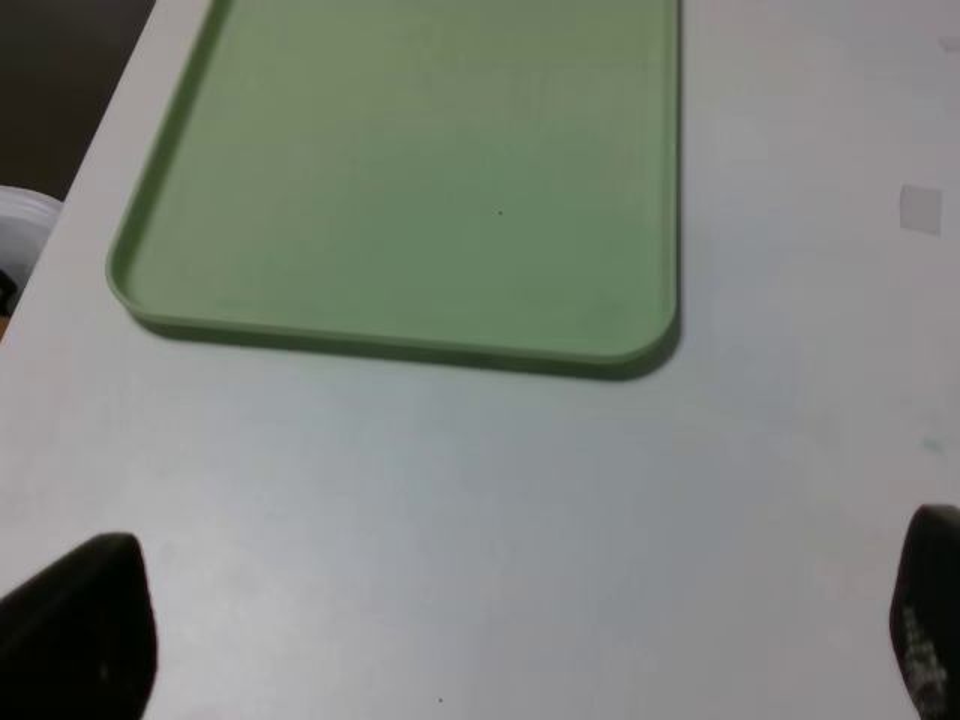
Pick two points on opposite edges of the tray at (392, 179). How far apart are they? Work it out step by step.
Real size: about 26.8 cm
Edges: (137, 188), (675, 188)
Size in pixels = 675 - 137 = 538 px
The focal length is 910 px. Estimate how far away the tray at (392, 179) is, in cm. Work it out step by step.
Depth = focal length * real size / size in pixels = 910 * 26.8 / 538 = 45.3 cm
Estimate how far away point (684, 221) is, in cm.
45.6
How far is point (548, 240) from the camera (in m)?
0.445
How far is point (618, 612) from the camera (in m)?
0.353
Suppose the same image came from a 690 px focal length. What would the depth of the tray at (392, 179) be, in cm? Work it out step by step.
Depth = focal length * real size / size in pixels = 690 * 26.8 / 538 = 34.4 cm
